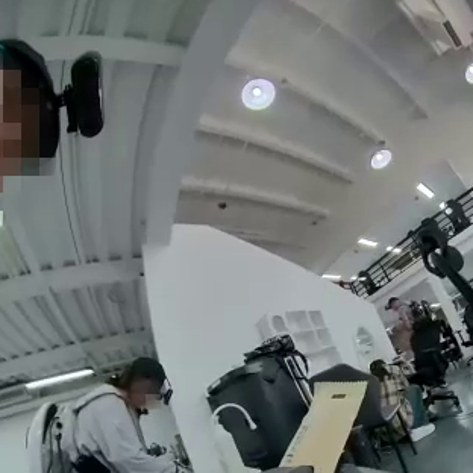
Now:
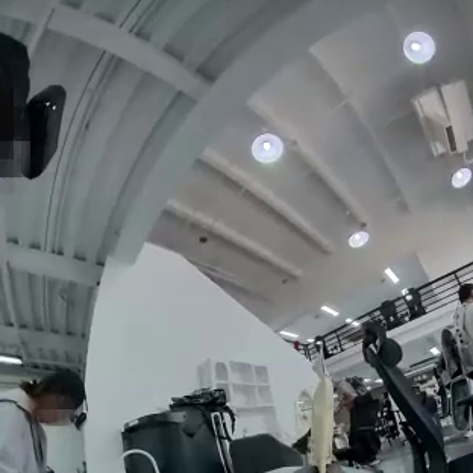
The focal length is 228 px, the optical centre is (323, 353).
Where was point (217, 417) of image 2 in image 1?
[290, 361]
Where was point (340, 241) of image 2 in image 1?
[361, 167]
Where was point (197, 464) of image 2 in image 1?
[283, 406]
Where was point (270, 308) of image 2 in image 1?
[307, 254]
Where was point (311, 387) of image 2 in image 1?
[366, 322]
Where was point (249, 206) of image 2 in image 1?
[257, 159]
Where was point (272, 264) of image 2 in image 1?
[297, 210]
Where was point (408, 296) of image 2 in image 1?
[448, 209]
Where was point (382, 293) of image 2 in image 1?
[419, 211]
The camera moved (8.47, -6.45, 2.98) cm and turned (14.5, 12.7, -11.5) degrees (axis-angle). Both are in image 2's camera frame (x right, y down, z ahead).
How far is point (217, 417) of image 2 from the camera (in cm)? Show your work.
Match in image 1: (290, 361)
Lens distortion: too large to triangulate
Depth by eye ~ 135.7 cm
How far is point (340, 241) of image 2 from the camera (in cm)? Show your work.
Match in image 1: (361, 167)
Lens distortion: too large to triangulate
Depth by eye ~ 657.9 cm
